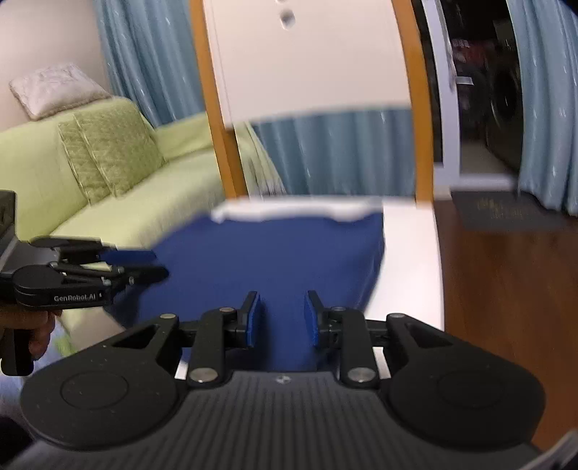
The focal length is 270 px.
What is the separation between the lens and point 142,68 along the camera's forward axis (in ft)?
3.244

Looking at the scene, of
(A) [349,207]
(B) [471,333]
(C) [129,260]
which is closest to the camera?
(C) [129,260]

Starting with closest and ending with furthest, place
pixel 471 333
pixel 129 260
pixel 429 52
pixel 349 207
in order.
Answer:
1. pixel 129 260
2. pixel 349 207
3. pixel 471 333
4. pixel 429 52

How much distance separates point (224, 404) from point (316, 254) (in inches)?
6.28

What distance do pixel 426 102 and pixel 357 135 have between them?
2.339ft

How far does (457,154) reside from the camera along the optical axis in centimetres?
95.5

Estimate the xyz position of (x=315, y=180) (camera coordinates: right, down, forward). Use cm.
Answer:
(13.8, -19.9, 111.5)

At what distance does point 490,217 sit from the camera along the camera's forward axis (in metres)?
0.815

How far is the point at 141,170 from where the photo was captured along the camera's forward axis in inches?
32.53

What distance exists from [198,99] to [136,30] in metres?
0.554

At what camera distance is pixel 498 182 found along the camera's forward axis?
3.108 ft

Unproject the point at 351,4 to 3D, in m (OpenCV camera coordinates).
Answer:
(0.092, -0.301, 0.253)

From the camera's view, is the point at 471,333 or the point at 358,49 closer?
the point at 358,49

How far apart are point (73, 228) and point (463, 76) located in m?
1.970

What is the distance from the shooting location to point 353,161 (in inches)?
40.16

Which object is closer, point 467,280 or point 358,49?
point 358,49

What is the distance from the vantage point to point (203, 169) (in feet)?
2.569

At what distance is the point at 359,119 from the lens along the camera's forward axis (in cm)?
90.0

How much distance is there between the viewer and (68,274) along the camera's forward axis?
0.167 m

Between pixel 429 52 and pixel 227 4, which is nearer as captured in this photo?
pixel 227 4

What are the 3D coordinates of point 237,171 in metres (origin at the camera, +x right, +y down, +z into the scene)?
(-0.085, -0.105, 0.486)

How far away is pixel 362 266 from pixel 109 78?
1502mm

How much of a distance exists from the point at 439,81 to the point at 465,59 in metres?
0.577
